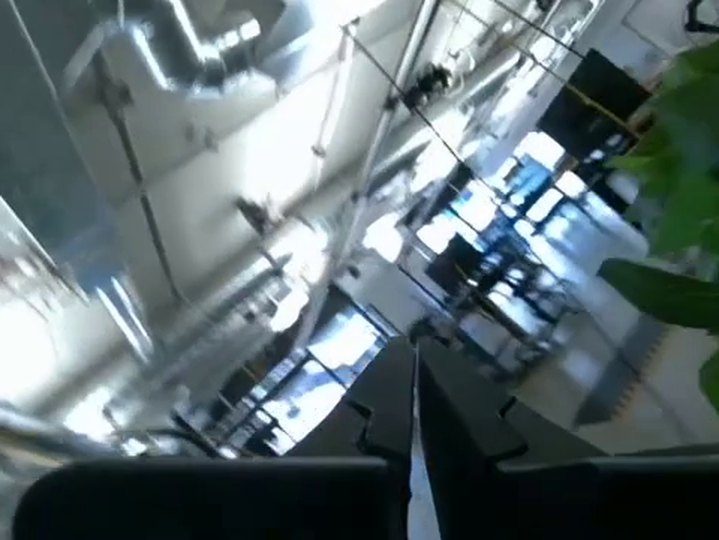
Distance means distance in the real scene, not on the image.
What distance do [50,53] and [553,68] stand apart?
11.695 feet

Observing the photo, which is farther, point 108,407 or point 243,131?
point 108,407

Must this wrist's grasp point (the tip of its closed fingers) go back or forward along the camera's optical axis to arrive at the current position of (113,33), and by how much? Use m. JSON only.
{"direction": "forward", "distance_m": 2.207}

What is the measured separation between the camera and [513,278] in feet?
14.73

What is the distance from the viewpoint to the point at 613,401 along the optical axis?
2.83 m

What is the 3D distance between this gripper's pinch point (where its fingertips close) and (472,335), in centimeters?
467.6

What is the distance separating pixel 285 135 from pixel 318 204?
0.96 metres

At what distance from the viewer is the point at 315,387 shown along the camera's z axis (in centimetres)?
468.4

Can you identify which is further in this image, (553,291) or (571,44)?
(553,291)

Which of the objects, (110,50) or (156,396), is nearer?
(110,50)

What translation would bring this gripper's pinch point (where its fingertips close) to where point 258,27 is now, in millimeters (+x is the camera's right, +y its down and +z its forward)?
(-579, -1381, 2647)

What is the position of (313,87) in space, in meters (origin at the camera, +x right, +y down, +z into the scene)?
(-0.322, -1.297, 3.488)

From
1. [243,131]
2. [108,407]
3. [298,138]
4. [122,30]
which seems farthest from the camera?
[108,407]

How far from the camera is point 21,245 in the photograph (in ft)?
8.75

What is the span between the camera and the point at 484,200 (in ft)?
14.97

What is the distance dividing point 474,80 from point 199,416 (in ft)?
13.07

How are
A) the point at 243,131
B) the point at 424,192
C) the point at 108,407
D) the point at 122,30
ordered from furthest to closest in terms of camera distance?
the point at 424,192 → the point at 108,407 → the point at 243,131 → the point at 122,30

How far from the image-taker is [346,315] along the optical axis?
4866 millimetres

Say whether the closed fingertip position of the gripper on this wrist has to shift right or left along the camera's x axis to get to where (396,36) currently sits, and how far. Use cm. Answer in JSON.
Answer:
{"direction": "right", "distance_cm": 26.3}

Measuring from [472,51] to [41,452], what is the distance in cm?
428.4

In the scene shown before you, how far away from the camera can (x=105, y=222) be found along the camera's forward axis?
2946 mm

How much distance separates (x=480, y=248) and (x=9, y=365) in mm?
3756

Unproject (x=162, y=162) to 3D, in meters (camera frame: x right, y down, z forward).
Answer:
(-1.238, -0.675, 3.099)

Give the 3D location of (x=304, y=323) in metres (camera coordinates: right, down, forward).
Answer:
(-0.540, 0.531, 4.882)

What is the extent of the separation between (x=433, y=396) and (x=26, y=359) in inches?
149.87

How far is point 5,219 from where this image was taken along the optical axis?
2.51 metres

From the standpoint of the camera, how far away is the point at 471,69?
410.8 cm
